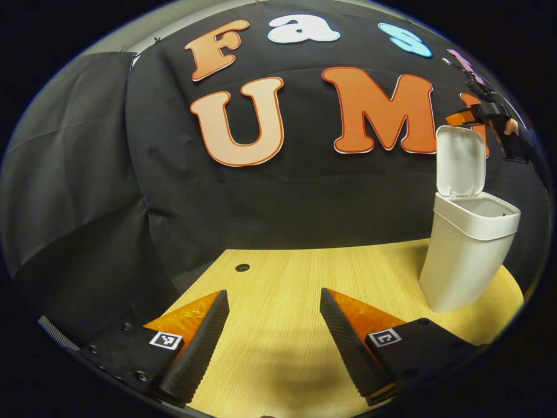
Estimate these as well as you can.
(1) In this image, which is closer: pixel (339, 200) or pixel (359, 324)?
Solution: Pixel (359, 324) is nearer.
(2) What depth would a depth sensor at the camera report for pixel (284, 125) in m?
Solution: Roughly 0.471 meters from the viewpoint.
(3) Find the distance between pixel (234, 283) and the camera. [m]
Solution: Roughly 0.548 meters from the viewpoint.
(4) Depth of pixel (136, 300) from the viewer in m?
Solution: The camera is 0.429 meters from pixel (136, 300).
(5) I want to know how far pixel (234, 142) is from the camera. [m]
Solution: 0.514 meters or so.
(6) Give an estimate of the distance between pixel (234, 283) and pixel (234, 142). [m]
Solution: The distance is about 0.501 meters.
